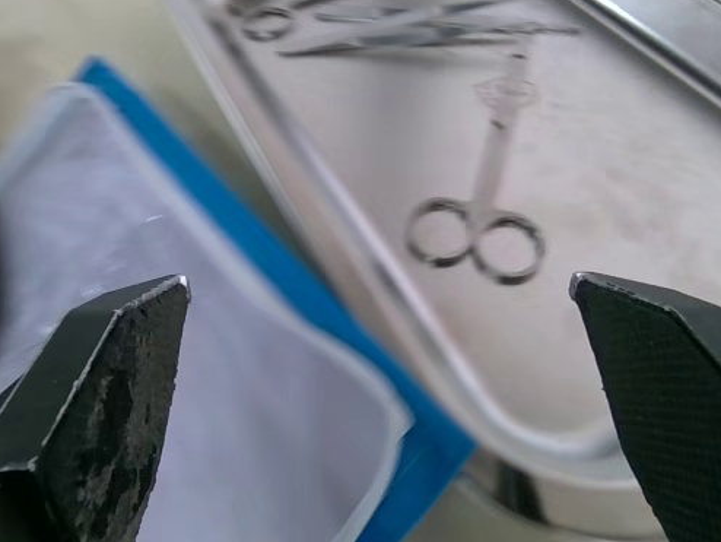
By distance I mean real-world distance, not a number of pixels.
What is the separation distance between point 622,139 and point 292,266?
0.156 metres

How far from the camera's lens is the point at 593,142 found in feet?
0.734

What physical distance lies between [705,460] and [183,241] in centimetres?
13.1

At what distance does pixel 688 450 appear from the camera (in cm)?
7.3

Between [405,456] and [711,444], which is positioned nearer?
[711,444]

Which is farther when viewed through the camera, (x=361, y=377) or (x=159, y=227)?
(x=159, y=227)

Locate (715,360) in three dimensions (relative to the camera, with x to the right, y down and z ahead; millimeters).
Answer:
(41, 10, 68)

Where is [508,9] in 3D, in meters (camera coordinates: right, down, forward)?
(0.071, -0.126, 0.276)

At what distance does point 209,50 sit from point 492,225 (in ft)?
0.413

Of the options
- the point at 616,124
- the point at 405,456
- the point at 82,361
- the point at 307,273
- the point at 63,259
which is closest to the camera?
the point at 82,361

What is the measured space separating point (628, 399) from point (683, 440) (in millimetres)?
14

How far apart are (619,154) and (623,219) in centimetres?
3.4

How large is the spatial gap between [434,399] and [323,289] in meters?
0.037

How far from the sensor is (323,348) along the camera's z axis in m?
0.129

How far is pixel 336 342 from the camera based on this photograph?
127 millimetres

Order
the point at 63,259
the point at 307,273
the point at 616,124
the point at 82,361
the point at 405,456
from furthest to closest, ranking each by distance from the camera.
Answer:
the point at 616,124 > the point at 63,259 > the point at 307,273 > the point at 405,456 > the point at 82,361

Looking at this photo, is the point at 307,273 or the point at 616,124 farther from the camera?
the point at 616,124

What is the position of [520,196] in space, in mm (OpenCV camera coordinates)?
(56, -26, 204)

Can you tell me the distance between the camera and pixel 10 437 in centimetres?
5.5

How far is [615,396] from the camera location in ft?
0.302

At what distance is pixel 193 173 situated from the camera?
0.511 ft

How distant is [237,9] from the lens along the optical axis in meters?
0.258

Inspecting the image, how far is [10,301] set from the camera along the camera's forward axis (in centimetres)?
16.3
